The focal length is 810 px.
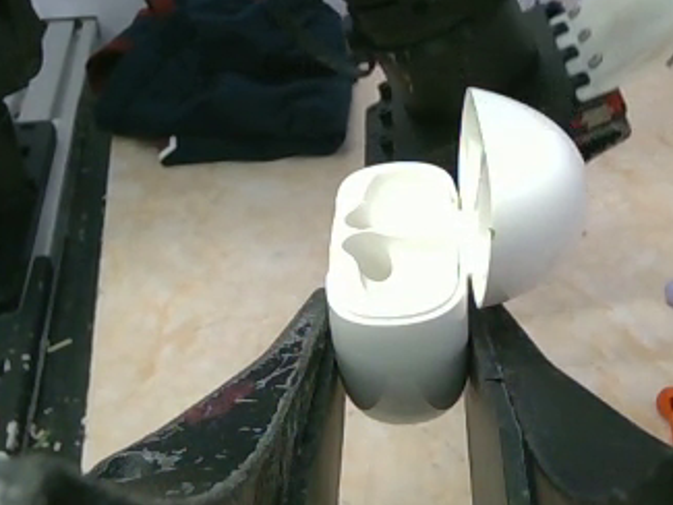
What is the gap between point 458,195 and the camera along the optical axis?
0.13 meters

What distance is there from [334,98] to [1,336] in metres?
0.27

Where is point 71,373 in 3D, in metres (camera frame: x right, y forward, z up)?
(-0.131, 0.428, -0.060)

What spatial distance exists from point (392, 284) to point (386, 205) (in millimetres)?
23

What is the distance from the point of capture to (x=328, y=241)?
49.2 cm

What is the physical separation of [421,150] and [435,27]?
49 millimetres

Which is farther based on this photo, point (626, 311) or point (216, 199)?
point (216, 199)

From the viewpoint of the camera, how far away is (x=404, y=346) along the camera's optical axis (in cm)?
11.2

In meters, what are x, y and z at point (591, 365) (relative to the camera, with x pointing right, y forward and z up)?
(0.128, 0.401, -0.057)

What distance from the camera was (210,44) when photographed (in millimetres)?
580

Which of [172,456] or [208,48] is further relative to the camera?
[208,48]

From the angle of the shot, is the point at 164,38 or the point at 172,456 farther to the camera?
the point at 164,38

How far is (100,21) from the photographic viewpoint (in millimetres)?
774

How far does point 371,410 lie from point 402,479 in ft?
0.80

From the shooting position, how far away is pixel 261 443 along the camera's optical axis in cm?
8.4

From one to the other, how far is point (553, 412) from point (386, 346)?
0.03 meters

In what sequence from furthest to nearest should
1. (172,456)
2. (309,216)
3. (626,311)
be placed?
(309,216)
(626,311)
(172,456)

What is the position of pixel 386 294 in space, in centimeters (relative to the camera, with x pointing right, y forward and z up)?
(0.7, 11.4, -0.6)

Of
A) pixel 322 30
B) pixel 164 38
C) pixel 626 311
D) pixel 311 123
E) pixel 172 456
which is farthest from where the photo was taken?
pixel 322 30

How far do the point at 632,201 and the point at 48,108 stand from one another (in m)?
0.43

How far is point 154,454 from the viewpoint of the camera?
0.270ft

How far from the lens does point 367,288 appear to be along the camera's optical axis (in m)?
0.12

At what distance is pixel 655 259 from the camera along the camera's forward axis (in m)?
0.46
